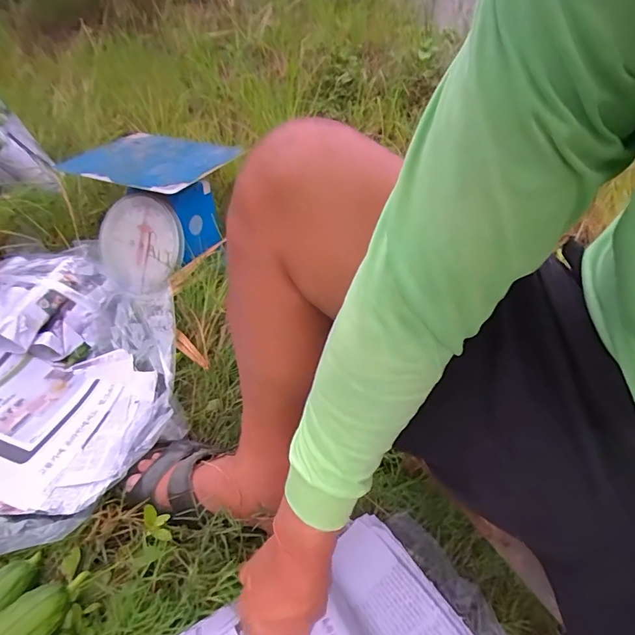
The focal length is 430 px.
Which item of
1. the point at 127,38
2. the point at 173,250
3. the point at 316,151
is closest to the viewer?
the point at 316,151

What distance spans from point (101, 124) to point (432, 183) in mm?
1425

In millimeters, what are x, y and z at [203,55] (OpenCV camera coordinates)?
(-498, -1142, 1883)

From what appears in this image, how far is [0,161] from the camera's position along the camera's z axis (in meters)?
1.032

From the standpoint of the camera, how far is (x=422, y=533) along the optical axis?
0.510 m

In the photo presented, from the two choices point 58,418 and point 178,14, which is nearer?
point 58,418

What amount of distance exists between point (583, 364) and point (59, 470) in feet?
2.125

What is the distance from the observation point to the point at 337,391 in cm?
30.6

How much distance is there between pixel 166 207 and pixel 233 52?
5.439 feet

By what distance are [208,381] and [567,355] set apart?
21.50 inches

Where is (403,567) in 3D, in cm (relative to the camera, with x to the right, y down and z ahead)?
(9.8, 28.8, 49.7)

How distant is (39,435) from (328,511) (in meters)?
0.513

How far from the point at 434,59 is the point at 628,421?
5.359ft

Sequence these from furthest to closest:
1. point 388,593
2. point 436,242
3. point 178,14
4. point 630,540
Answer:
point 178,14 > point 388,593 > point 630,540 > point 436,242

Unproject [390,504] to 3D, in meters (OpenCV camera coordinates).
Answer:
(0.087, 0.223, 0.514)

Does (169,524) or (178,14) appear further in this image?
(178,14)

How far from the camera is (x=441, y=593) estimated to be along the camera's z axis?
0.489 metres

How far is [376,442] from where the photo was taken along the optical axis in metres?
0.329

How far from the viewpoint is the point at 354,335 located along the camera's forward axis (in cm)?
29.1

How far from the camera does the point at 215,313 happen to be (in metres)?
0.765

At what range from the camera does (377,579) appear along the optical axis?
0.492 meters

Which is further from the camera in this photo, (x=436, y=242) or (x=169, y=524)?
(x=169, y=524)

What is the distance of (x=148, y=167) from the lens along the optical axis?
0.812 meters
